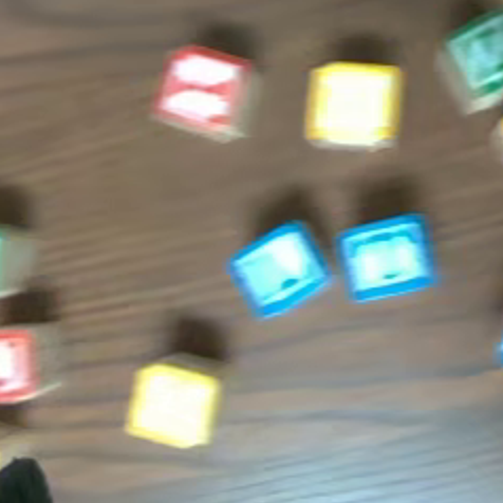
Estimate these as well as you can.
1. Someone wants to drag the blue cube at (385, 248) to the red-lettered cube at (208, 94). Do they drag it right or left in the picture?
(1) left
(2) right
1
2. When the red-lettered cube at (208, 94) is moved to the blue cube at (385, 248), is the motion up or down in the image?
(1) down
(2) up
1
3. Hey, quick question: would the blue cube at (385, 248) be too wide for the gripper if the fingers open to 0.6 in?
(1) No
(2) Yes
2
